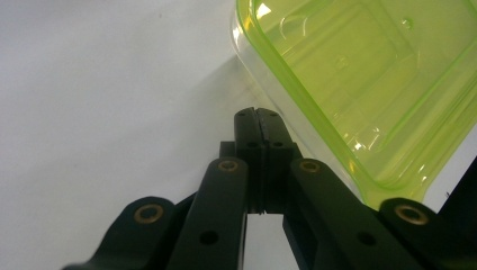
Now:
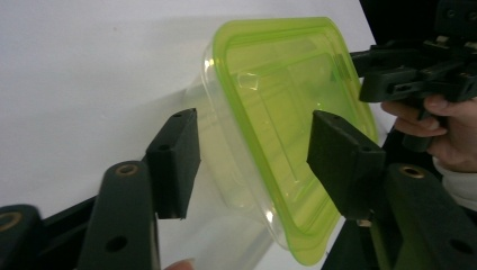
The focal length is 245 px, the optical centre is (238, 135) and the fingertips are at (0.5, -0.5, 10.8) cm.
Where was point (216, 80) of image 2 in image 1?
[250, 46]
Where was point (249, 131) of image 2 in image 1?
[299, 91]
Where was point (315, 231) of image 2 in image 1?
[405, 183]
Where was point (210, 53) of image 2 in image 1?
[236, 19]
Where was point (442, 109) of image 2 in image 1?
out of view
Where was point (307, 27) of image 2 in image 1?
out of view
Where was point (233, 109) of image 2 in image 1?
[275, 74]
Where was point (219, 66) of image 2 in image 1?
[250, 30]
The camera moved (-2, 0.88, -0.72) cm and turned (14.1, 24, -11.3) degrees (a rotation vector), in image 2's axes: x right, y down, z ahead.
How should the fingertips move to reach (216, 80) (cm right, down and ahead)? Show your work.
Match in image 1: (250, 46)
Lens distortion: small
Corrected for the turn = (250, 46) rotated by (-14.1, -24, 11.3) degrees = (157, 101)
Disparity in x = 157 - 216 = -59 px
Pixels from centre = 157 - 238 = -81 px
Depth = (focal length * move right - pixels from centre * move ahead) / disparity = (245 * (-2) - (-81) * (-0.72)) / (-59) = (-490 - 58.32) / (-59) = -548.32 / (-59) = 9.3 cm
Right of the camera = (x - centre x) * depth / focal length = (216 - 238) * 9.3 / 245 = -0.8 cm
Down from the camera = (y - centre y) * depth / focal length = (80 - 135) * 9.3 / 245 = -2.1 cm
Offset = (right, down, depth) - fingertips = (-0.8, -2.1, 9.3) - (0.5, -0.5, 10.8) = (-1.3, -1.6, -1.5) cm
Would closing now pinch that exact spot? no
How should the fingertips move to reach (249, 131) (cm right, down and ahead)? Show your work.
Match in image 1: (299, 91)
Lens distortion: small
Corrected for the turn = (299, 91) rotated by (-14.1, -24, 11.3) degrees = (196, 155)
Disparity in x = 196 - 249 = -53 px
Pixels from centre = 196 - 238 = -42 px
Depth = (focal length * move right - pixels from centre * move ahead) / disparity = (245 * (-2) - (-42) * (-0.72)) / (-53) = (-490 - 30.24) / (-53) = -520.24 / (-53) = 9.8 cm
Right of the camera = (x - centre x) * depth / focal length = (249 - 238) * 9.8 / 245 = 0.4 cm
Down from the camera = (y - centre y) * depth / focal length = (131 - 135) * 9.8 / 245 = -0.2 cm
Offset = (right, down, depth) - fingertips = (0.4, -0.2, 9.8) - (0.5, -0.5, 10.8) = (-0.1, 0.3, -1.0) cm
Would closing now pinch that exact spot? yes
